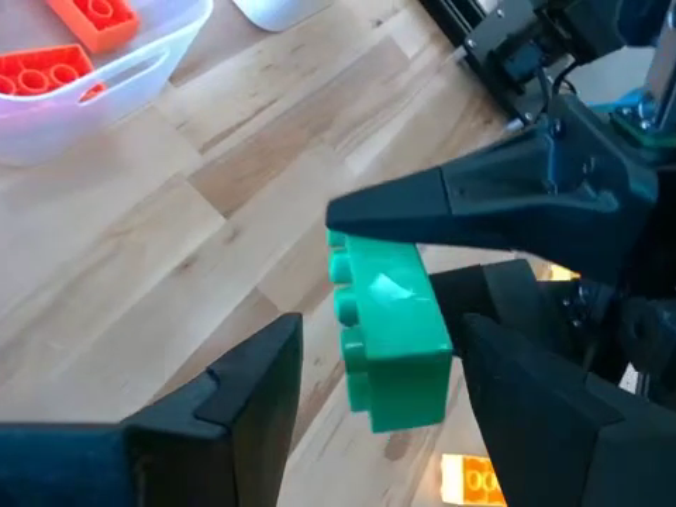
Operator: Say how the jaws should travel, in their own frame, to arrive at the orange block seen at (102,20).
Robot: The fingertips will meet the orange block seen at (102,20) after a gripper-frame move of 6.4 inches left, 3.9 inches up and 8.4 inches forward.
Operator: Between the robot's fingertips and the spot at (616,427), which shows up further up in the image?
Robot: In the image, the robot's fingertips appear further up.
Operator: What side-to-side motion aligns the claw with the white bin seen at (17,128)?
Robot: For the white bin seen at (17,128): 6.7 inches left.
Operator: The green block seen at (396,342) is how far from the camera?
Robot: Somewhere near 4.2 inches.
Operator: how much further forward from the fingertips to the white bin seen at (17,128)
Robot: About 5.0 inches, forward only.
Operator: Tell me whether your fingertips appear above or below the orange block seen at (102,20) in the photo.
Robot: In the photo, the fingertips are below the orange block seen at (102,20).
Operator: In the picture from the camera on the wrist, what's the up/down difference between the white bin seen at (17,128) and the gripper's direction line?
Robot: It's 1.6 inches up.
